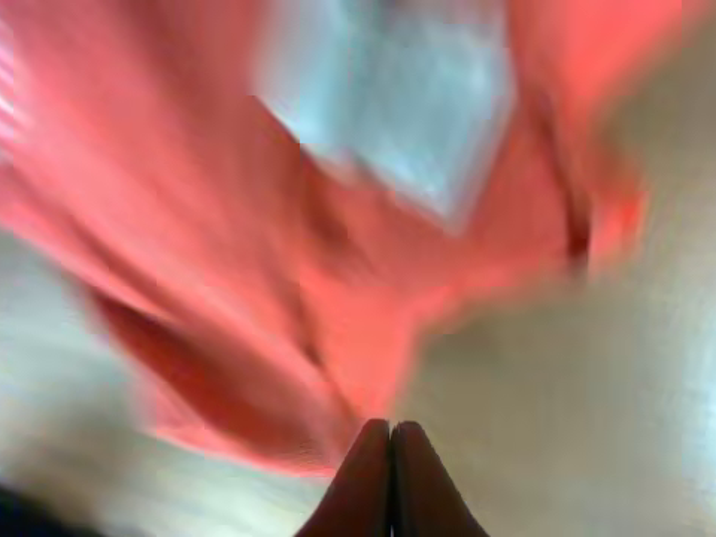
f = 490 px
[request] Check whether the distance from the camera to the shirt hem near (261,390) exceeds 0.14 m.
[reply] Yes
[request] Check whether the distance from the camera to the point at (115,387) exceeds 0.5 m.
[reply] No
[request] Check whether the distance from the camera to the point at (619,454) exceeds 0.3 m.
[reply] No
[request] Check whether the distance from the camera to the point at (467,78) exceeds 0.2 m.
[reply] No
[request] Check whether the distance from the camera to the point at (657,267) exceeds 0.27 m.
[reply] No
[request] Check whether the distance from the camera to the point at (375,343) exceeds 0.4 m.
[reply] No
